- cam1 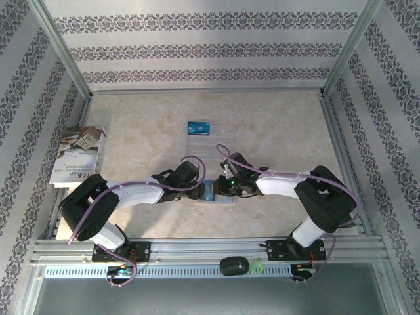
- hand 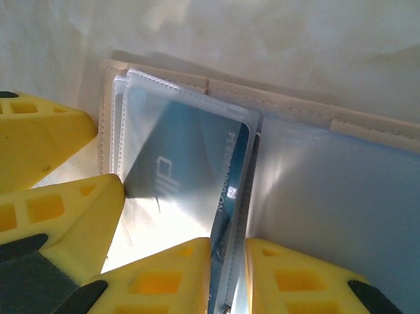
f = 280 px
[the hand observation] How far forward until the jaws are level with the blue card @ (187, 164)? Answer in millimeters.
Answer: 19 millimeters
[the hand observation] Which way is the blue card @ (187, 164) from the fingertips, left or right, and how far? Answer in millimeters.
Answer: left 15 millimeters
